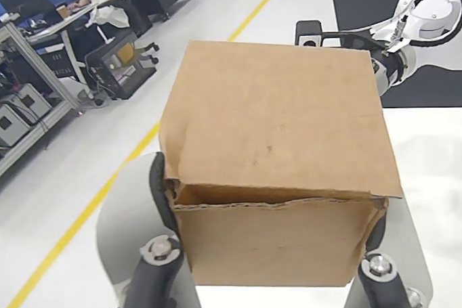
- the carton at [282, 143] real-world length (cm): 10.0
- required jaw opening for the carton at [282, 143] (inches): 2.8
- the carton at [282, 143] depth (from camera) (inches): 4.1
